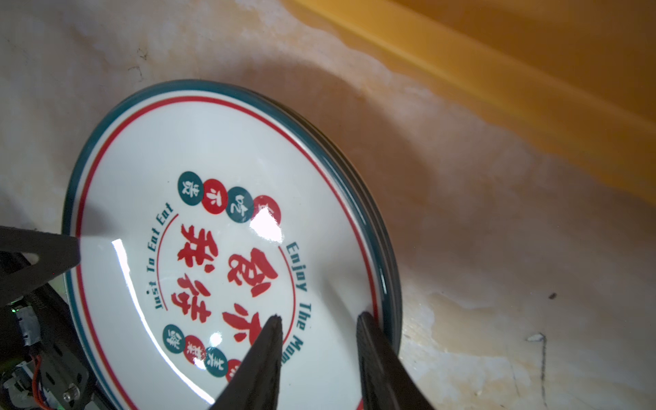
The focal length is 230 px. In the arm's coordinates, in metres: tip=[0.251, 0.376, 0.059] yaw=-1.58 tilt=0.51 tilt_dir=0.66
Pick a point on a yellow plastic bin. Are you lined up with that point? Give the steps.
Yellow plastic bin: at (550, 67)
Where the gripper would land: (327, 305)
Offset right in the image ≈ 0.089 m
Offset up in the image ≈ 0.100 m
Image right, in the arm's axes = (cos(yaw), sin(yaw)) = (cos(-1.58), sin(-1.58)) = (-0.009, -1.000)
Image up, in the arm's axes = (-sin(yaw), cos(yaw)) = (1.000, -0.009)
Move = offset right * image right + offset up * image up = 0.089 * (-0.009, -1.000) + 0.100 * (1.000, -0.009) = (0.099, -0.090) m
Target = tip + move = (0.251, 0.376) + (0.099, -0.090) = (0.350, 0.286) m
Length of the move = sqrt(0.099^2 + (-0.090)^2) = 0.134 m
Lined up (within 0.02 m)? 0.134 >= 0.02, so no
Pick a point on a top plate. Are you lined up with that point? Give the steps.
Top plate: at (222, 215)
Where the gripper would land: (327, 305)
Offset right in the image ≈ -0.061 m
Offset up in the image ≈ 0.037 m
Image right, in the arm's axes = (cos(yaw), sin(yaw)) = (cos(-1.58), sin(-1.58)) = (-0.009, -1.000)
Image up, in the arm's axes = (-sin(yaw), cos(yaw)) = (1.000, -0.009)
Move = offset right * image right + offset up * image up = -0.061 * (-0.009, -1.000) + 0.037 * (1.000, -0.009) = (0.038, 0.061) m
Target = tip + move = (0.251, 0.376) + (0.038, 0.061) = (0.289, 0.437) m
Length of the move = sqrt(0.038^2 + 0.061^2) = 0.072 m
Lined up (within 0.02 m)? 0.072 >= 0.02, so no
